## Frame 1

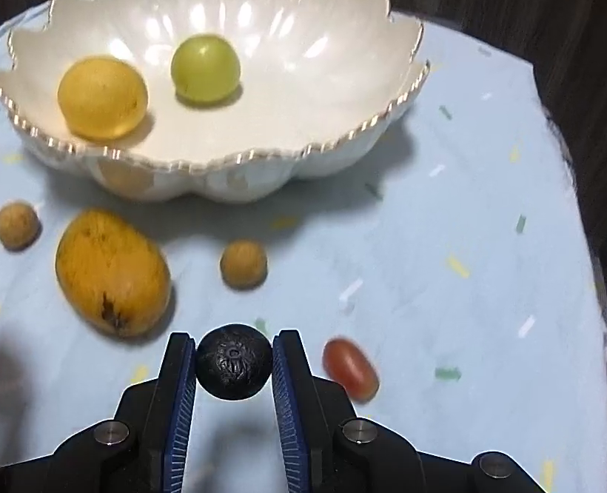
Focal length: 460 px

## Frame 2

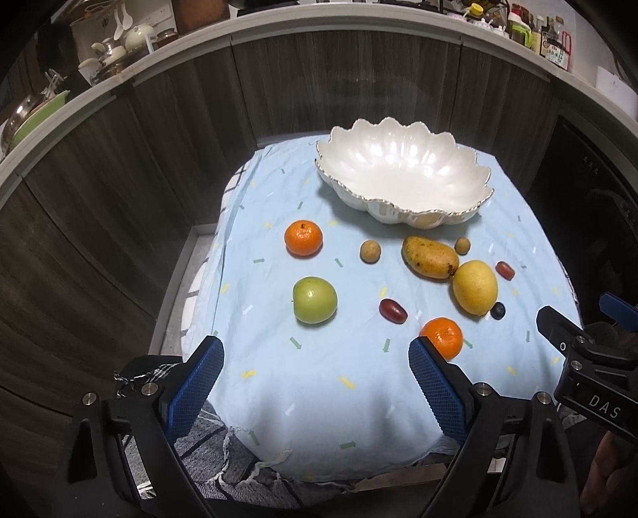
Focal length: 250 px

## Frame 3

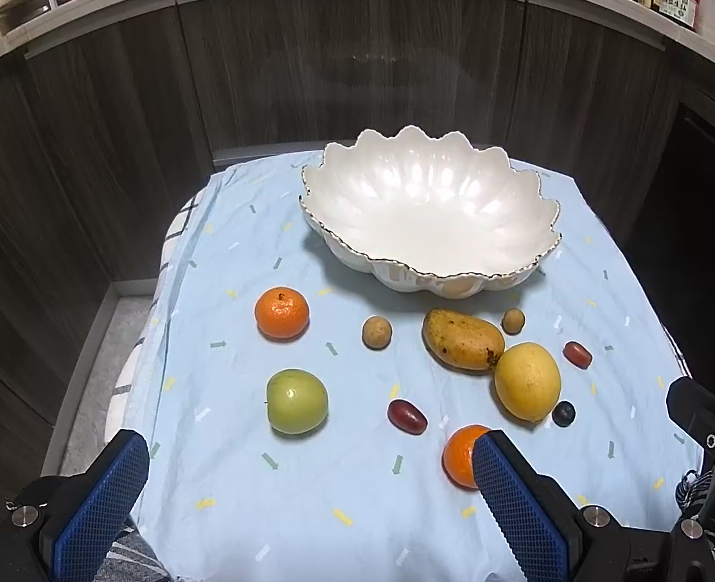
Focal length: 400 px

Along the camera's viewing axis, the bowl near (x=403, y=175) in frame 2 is 39.1 cm out.
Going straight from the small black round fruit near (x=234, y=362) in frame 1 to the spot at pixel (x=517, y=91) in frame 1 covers 34.2 cm.
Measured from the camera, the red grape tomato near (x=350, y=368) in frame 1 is 18.6 cm away.
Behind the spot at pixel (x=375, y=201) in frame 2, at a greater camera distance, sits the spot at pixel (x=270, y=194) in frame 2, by 12.5 cm.
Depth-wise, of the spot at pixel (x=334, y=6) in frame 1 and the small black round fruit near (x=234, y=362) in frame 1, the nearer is the small black round fruit near (x=234, y=362) in frame 1.
